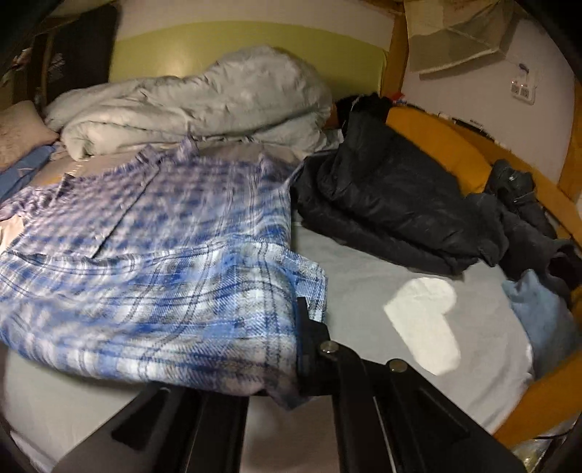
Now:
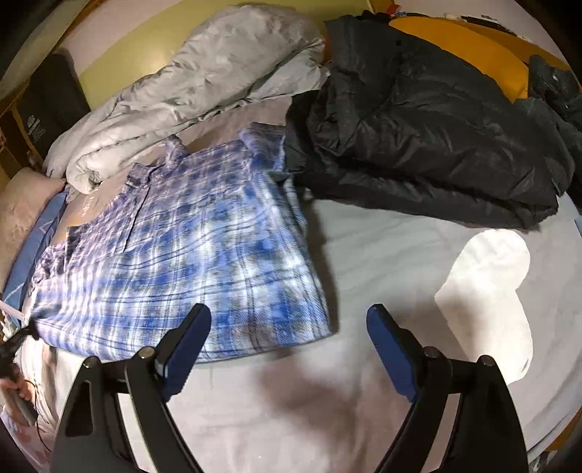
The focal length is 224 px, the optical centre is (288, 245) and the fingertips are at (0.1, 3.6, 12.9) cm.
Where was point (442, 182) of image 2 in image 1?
[395, 232]
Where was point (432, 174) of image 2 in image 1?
[388, 224]
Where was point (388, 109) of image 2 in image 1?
[371, 180]
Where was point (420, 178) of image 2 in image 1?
[380, 227]
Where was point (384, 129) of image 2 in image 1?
[365, 191]
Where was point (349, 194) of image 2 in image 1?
[330, 226]
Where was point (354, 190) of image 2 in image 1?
[335, 223]
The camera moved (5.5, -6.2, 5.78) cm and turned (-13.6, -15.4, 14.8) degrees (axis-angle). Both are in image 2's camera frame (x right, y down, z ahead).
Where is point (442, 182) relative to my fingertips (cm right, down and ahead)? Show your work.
Same point in image 1: (395, 232)
Lens distortion: too large to triangulate
Estimated depth ≈ 14.3 cm
Right of the camera ≈ 12.3 cm
Down from the camera ≈ -5.0 cm
From the fingertips = (right, down, depth) − fingertips = (12.3, -5.0, 14.3) − (0.1, 3.6, 12.9) = (12.2, -8.6, 1.4) cm
Between the fingers? no
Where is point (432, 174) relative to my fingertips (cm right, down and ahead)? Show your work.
Same point in image 1: (388, 224)
Lens distortion: too large to triangulate
Estimated depth ≈ 13.9 cm
Right of the camera ≈ 11.0 cm
Down from the camera ≈ -5.5 cm
From the fingertips = (right, down, depth) − fingertips = (11.0, -5.5, 13.9) − (0.1, 3.6, 12.9) = (10.9, -9.1, 1.0) cm
Between the fingers? no
